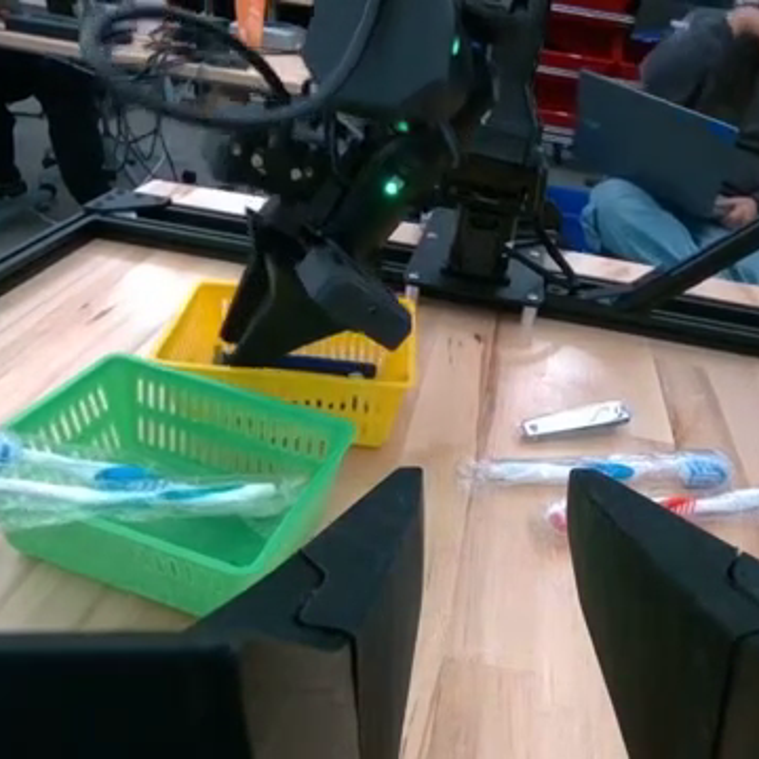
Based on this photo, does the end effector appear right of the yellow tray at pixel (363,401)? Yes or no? Yes
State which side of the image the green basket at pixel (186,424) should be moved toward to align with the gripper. right
